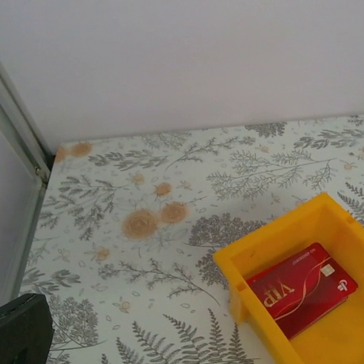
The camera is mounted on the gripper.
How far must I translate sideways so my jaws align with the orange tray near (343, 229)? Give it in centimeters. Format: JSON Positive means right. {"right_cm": 11.4}
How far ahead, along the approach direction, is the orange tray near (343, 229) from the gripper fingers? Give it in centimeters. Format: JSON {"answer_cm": 17.9}
